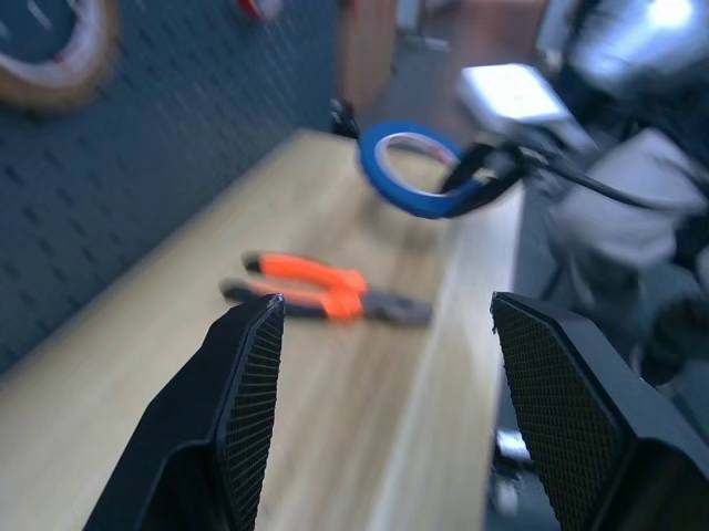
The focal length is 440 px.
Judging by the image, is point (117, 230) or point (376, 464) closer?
point (376, 464)

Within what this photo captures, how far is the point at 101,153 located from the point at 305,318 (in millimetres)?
171

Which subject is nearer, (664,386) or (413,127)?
(413,127)

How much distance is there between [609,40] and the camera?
1.034ft

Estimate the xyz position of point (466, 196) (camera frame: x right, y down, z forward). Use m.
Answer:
(0.093, -0.059, 0.363)

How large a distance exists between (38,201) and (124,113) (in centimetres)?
8.0

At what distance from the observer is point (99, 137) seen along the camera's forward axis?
0.883 ft

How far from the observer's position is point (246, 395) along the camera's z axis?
7.0 cm

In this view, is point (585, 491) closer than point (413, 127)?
Yes

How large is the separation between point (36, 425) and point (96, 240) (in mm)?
119

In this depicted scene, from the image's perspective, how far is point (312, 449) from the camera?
242 mm

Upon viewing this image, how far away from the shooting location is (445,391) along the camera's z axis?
0.913ft

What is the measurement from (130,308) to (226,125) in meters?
0.187

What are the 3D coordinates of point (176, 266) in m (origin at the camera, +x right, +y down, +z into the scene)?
(-0.141, -0.001, 0.344)

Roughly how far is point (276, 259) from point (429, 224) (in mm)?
156

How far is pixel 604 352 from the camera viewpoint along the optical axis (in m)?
0.071

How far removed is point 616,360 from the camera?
70 mm

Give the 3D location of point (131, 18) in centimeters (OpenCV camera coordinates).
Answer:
(-13.8, -15.5, 26.6)

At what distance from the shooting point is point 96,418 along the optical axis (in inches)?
9.65

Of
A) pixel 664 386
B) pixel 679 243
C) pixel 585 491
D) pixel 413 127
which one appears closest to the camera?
pixel 585 491

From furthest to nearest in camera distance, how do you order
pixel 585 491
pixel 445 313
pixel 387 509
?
pixel 445 313, pixel 387 509, pixel 585 491

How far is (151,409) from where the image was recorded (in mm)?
65

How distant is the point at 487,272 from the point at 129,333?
279 mm
